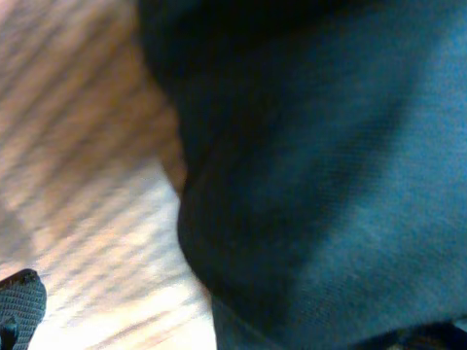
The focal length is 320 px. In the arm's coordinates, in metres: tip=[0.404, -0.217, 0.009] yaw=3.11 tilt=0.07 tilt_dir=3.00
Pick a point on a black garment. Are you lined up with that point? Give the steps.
Black garment: at (335, 95)
Spot straight below the gripper: (187, 254)
Gap right in the picture ≈ 0.029 m
Gap up in the picture ≈ 0.059 m
Picture right, in the arm's axes = (cos(yaw), sin(yaw)) = (cos(3.11), sin(3.11)) = (-1.000, 0.032)
Picture up, in the arm's axes = (-sin(yaw), cos(yaw)) = (-0.032, -1.000)
Move = gap right × picture right + gap up × picture up = 0.029 × (-1.000, 0.032) + 0.059 × (-0.032, -1.000) = (-0.031, -0.058) m
Target = tip + move = (0.404, -0.217) + (-0.031, -0.058) = (0.373, -0.275) m
Distance to move = √((-0.031)² + (-0.058)²) = 0.066 m
Lined up (within 0.02 m)? 0.066 ≥ 0.02, so no
